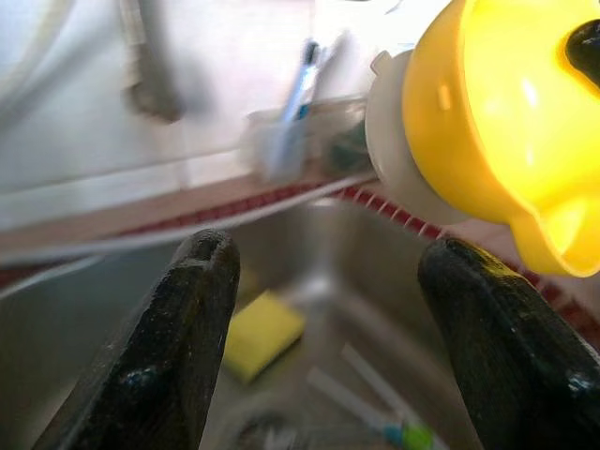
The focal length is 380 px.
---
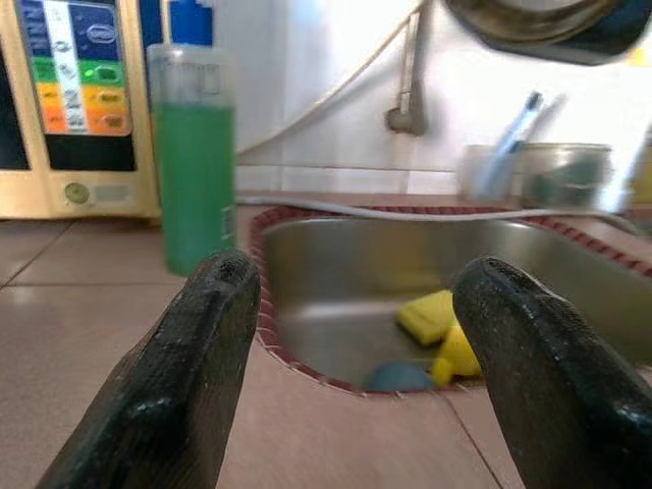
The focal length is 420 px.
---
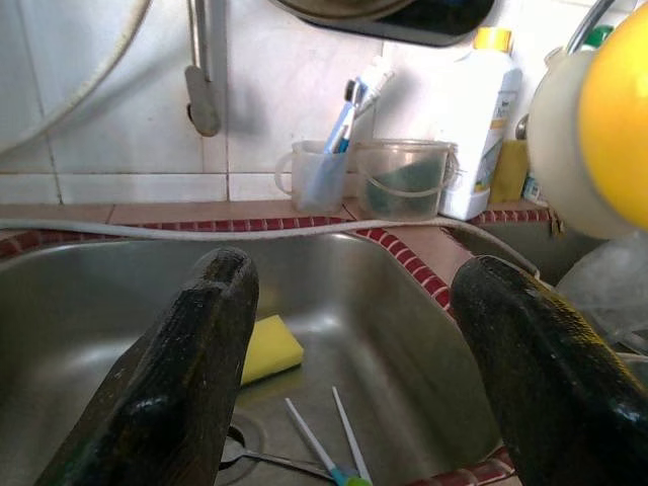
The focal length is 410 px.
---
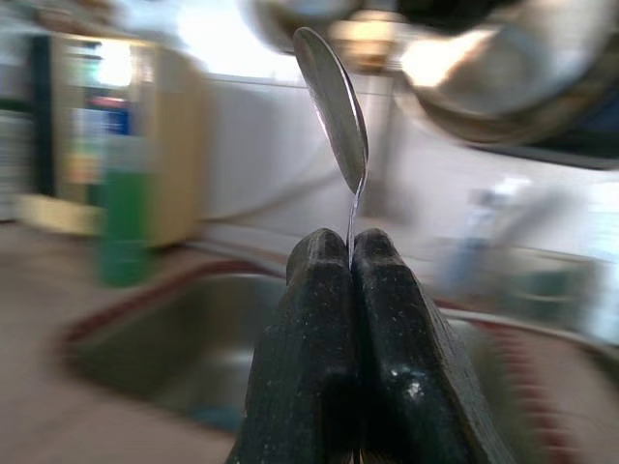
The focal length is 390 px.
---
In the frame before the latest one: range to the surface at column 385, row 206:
48 centimeters.
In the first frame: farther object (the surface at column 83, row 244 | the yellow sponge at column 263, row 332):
The yellow sponge at column 263, row 332.
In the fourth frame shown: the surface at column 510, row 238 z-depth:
56 centimeters.
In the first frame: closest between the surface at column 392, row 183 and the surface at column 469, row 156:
The surface at column 469, row 156.
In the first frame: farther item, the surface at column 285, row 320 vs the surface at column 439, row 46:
The surface at column 285, row 320.
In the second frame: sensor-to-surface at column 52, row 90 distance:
33 centimeters.
